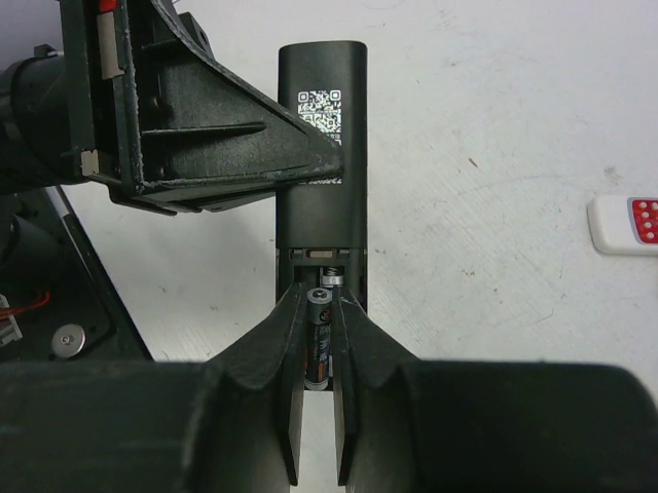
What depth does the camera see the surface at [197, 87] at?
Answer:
Approx. 172 millimetres
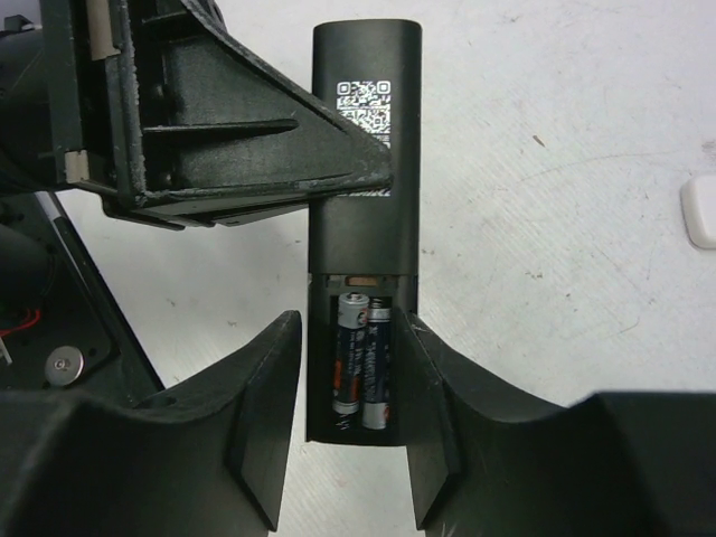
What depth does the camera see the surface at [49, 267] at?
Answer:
Approx. 346 millimetres
